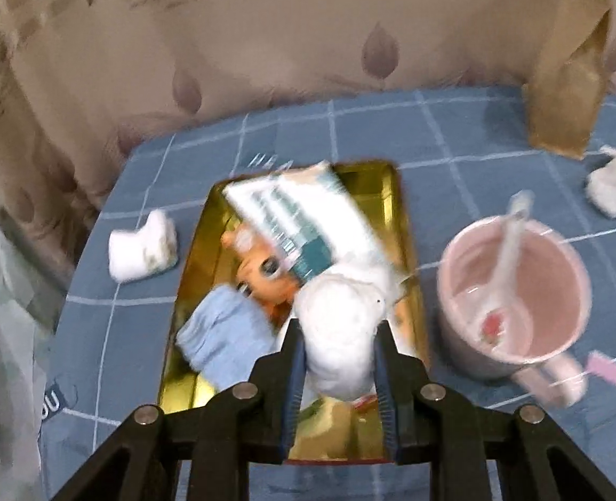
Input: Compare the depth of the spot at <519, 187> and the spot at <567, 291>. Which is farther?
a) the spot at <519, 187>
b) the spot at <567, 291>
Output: a
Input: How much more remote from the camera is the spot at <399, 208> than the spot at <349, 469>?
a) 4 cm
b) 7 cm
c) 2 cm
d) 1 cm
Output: b
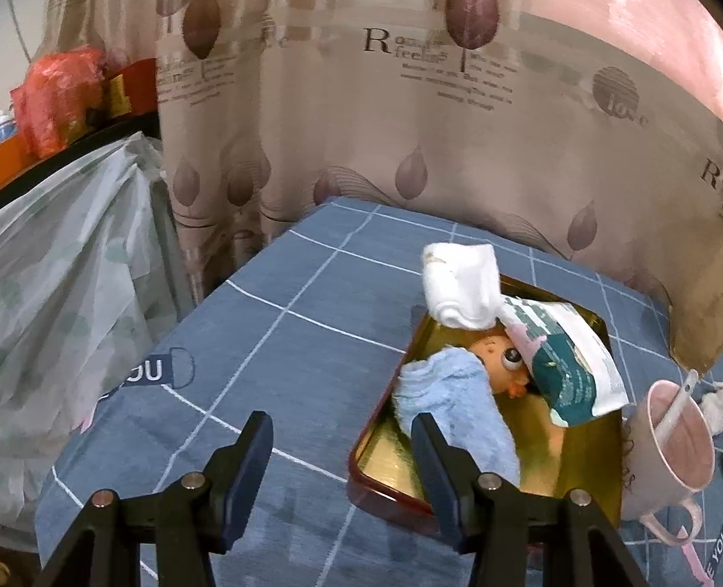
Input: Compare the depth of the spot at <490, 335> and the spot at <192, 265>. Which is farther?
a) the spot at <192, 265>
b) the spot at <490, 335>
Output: a
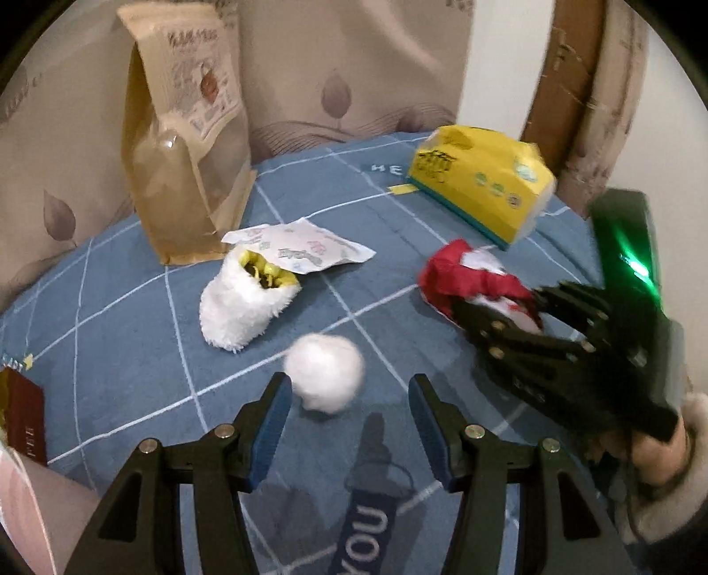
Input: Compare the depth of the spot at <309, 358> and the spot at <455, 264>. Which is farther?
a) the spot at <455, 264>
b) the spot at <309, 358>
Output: a
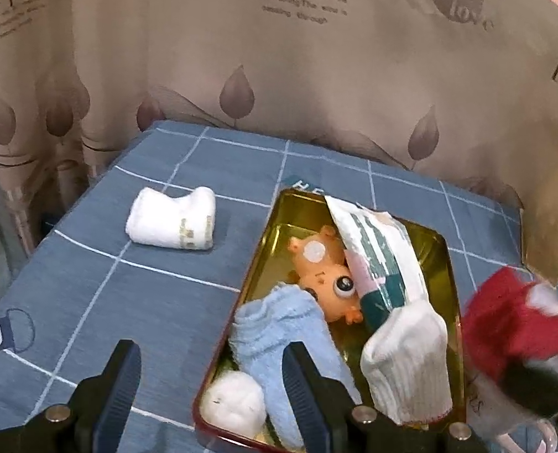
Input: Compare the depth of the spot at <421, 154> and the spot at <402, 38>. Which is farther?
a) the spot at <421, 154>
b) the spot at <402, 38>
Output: a
